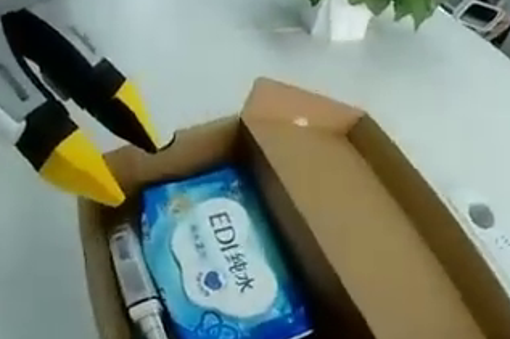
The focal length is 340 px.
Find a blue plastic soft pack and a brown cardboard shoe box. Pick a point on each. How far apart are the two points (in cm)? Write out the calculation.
Blue plastic soft pack: at (230, 296), depth ≈ 25.8 cm
Brown cardboard shoe box: at (406, 296), depth ≈ 24.0 cm
Difference across the image ≈ 13.4 cm
Depth difference = 25.8 - 24.0 = 1.8 cm
Straight-line distance = √(difference across the image² + depth difference²) = √(13.4² + 1.8²) = 13.5 cm
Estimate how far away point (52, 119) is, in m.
0.129
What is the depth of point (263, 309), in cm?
25.8
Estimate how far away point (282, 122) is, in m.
0.328
